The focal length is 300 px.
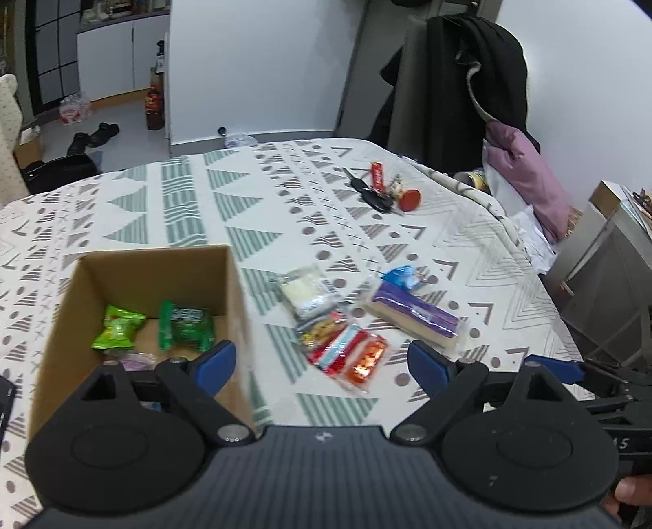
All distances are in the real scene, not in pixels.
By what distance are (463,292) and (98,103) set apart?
2824mm

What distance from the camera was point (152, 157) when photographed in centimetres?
132.8

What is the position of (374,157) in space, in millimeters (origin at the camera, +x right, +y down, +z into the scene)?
(110, -239, 598)

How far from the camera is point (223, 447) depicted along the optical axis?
5.5cm

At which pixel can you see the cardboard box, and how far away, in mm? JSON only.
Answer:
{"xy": [234, 293], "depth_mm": 227}

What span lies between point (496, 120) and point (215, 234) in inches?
28.52

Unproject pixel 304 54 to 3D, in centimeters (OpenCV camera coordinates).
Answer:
(-8.8, -108.9, 123.3)

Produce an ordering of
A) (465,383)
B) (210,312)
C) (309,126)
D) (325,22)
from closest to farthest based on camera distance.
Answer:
(465,383)
(210,312)
(325,22)
(309,126)

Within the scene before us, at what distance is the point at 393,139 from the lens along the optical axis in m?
0.690

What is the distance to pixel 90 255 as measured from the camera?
222mm

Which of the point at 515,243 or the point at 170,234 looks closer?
the point at 170,234

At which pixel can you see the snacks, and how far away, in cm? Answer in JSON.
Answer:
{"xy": [346, 350], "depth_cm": 30.1}

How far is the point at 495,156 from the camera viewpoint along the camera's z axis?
0.590 metres

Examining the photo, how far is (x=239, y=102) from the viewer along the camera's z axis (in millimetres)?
1313

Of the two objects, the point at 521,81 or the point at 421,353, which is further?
the point at 521,81

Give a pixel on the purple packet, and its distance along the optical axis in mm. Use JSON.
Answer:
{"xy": [416, 315], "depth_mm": 325}

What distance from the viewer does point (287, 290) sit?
0.334 metres

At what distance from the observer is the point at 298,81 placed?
4.420ft

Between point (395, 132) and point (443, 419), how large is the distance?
73.9 cm

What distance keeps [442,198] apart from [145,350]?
1.665ft
